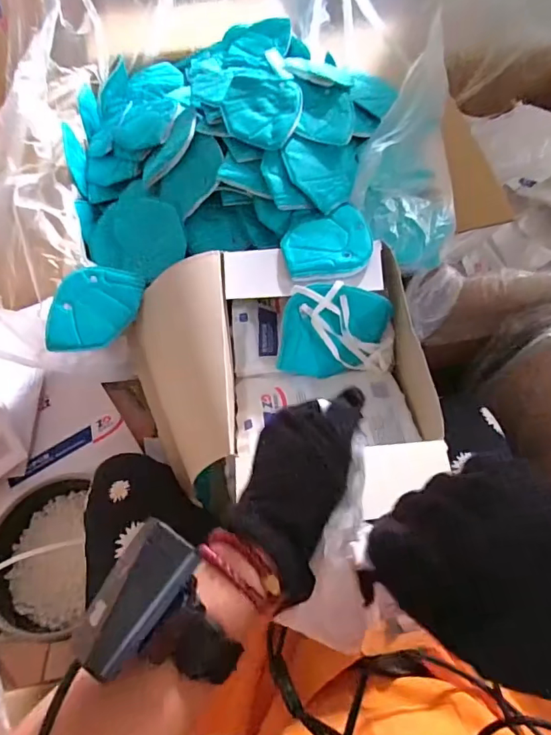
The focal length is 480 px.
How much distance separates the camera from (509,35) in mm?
759

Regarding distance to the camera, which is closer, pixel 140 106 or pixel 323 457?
pixel 323 457

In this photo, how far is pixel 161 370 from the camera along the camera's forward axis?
0.569 meters

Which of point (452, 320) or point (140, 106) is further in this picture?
point (140, 106)

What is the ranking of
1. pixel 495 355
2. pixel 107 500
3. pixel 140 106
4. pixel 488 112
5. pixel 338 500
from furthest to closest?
pixel 488 112
pixel 140 106
pixel 495 355
pixel 107 500
pixel 338 500

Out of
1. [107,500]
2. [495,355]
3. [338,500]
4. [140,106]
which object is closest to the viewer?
[338,500]

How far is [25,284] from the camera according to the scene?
64.8 centimetres

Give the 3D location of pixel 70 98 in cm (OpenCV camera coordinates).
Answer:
(-35.8, -46.9, 83.2)

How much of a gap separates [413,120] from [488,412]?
0.381 metres

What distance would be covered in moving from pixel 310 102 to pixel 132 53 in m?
0.429

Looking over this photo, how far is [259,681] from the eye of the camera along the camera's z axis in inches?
15.22

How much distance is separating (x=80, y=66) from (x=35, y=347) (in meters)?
0.572

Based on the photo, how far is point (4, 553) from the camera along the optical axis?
772 mm

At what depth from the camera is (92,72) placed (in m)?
0.867

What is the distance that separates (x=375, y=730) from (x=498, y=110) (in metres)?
0.944

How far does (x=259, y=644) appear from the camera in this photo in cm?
40.0

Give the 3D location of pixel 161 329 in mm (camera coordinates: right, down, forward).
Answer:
(-134, -45, 562)

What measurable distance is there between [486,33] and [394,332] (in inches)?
22.71

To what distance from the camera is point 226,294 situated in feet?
1.728

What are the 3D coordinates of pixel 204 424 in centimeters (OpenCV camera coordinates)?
(-6.8, 5.4, 45.7)

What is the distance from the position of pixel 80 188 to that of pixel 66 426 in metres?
0.529

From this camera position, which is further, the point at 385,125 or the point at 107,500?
the point at 385,125

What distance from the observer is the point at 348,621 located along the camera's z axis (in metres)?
0.301
